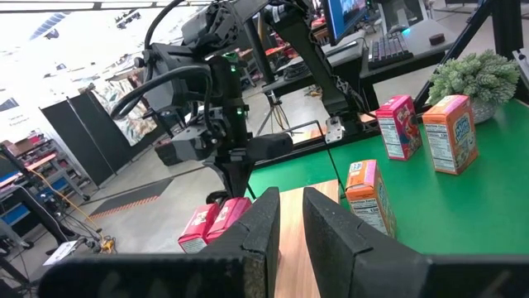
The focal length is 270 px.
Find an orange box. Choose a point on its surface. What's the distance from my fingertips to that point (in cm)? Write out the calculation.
Where the fingertips would meet: pixel (291, 198), depth ~ 11.0 cm
Orange box: pixel (449, 118), depth ~ 43.7 cm
Forward = object depth - fingertip depth = 43.7 - 11.0 = 32.7 cm
Right of the fingertips ~ 29.0 cm
Down from the fingertips ~ -7.3 cm
Distance = sqrt(forward**2 + right**2 + down**2) = sqrt(32.7**2 + 29.0**2 + (-7.3)**2) = 44.3 cm
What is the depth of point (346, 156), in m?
0.700
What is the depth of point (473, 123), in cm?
47.0
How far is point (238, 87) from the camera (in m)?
0.377
